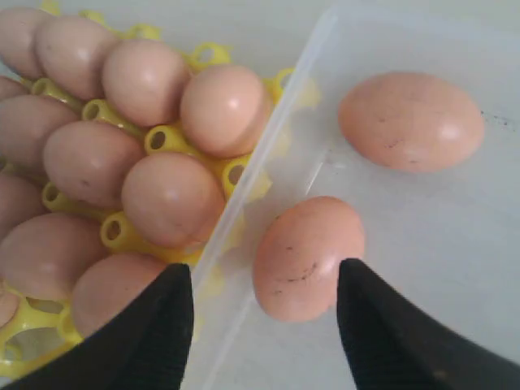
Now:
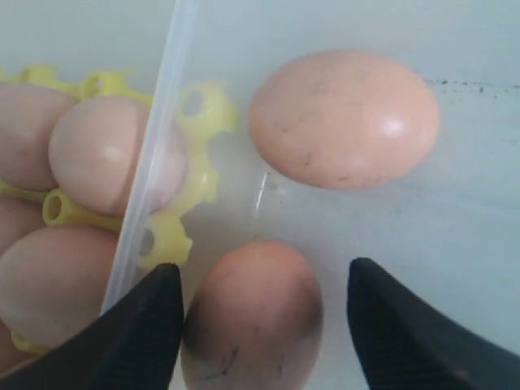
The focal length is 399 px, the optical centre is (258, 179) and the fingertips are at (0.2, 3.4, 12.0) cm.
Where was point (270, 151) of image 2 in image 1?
[359, 133]
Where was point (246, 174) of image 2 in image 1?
[311, 146]
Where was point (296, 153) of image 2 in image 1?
[384, 137]
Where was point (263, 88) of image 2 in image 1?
[360, 87]
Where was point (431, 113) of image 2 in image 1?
[479, 128]
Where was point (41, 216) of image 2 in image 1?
[142, 145]
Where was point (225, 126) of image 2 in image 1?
[311, 105]
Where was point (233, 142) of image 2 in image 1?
[310, 119]
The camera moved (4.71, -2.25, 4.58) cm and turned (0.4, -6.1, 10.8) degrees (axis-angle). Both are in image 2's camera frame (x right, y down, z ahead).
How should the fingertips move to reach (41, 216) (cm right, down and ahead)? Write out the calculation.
Same point in image 1: (142, 145)
Lens distortion: small
With the camera's turn undone = (142, 145) rotated by (-0.4, 6.1, -10.8) degrees = (183, 166)
Disparity in x = 183 - 41 = 142 px
Pixels from centre = 183 - 258 = -75 px
Depth = (focal length × move right - pixels from centre × move ahead) / disparity = (399 × 4.71 - (-75) × 4.58) / 142 = (1879.29 - (-343.5)) / 142 = 2222.79 / 142 = 15.7 cm
Right of the camera = (x - centre x) × depth / focal length = (41 - 258) × 15.7 / 399 = -8.5 cm
Down from the camera = (y - centre y) × depth / focal length = (216 - 179) × 15.7 / 399 = 1.5 cm
From the fingertips = (right, down, depth) - fingertips = (-8.5, 1.5, 15.7) - (0.2, 3.4, 12.0) = (-8.7, -1.9, 3.7) cm
Is that point where the fingertips would close? no
